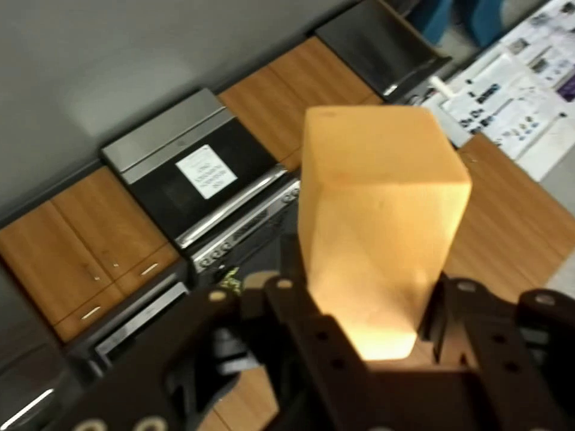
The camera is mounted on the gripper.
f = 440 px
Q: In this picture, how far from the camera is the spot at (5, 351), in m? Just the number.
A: 1.9
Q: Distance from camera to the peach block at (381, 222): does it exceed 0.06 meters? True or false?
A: True
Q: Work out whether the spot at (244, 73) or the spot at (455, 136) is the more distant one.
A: spot at (455, 136)
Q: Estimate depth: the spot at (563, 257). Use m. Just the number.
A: 3.1
